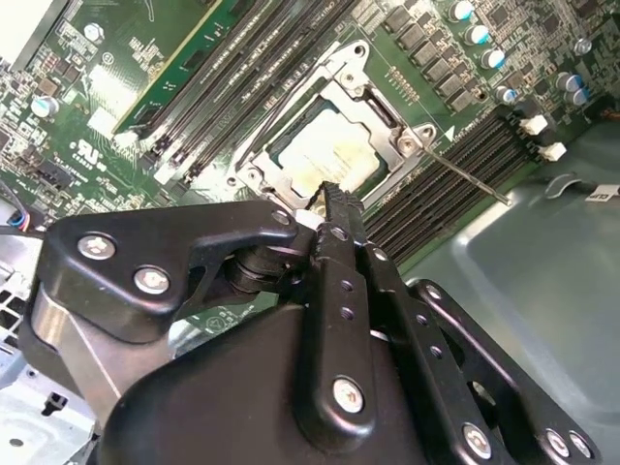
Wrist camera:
**If I'm looking through this camera, how far away is the locking lever seen at x=465, y=174?**
0.215 metres

**Say which is more distant from the camera: the cpu seen at x=320, y=156 or the spot at x=21, y=298.**
The spot at x=21, y=298

**For the spot at x=615, y=100 and the spot at x=452, y=315, whose distance to the camera is larger?**
The spot at x=615, y=100

**How far away from the viewer does the spot at x=222, y=289 sit?**
0.105 metres

**How far away from the viewer does the spot at x=158, y=336 sit?**
0.070 metres

**Quick one: depth of the spot at x=135, y=70?**
0.184 metres

**Give me the direct distance from the spot at x=458, y=431 to the spot at x=452, y=315.**
0.050 metres

